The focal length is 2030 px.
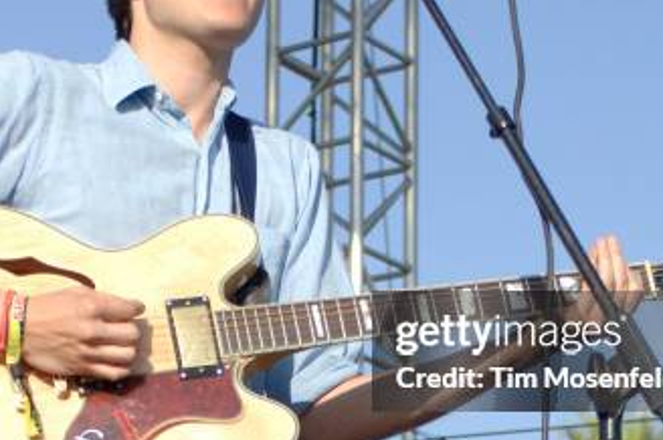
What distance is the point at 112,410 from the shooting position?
3.71m

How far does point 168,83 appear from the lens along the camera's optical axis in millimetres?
4088

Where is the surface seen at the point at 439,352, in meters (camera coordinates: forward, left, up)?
(4.19, -0.22, -0.27)

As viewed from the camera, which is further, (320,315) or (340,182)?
(340,182)

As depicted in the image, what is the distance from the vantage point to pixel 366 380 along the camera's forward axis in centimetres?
406

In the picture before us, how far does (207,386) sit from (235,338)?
12 centimetres

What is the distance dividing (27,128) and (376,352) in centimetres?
96

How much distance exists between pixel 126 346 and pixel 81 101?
55 centimetres

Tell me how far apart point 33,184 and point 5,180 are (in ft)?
0.18

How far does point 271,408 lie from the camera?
375 cm

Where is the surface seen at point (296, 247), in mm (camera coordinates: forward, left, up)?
(4215, 74, -57)

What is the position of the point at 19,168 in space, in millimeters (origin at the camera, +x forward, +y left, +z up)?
(3909, 605, 100)

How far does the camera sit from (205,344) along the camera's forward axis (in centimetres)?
380

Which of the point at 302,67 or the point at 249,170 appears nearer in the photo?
the point at 249,170

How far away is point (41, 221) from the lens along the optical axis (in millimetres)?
3856

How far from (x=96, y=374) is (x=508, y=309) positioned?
0.96 metres

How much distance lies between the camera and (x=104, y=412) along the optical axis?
12.1ft

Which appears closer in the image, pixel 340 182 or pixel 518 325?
pixel 518 325

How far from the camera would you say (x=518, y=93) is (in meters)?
3.94

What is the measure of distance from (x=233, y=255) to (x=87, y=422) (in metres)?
0.44

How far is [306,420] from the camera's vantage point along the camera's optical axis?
4.10 metres
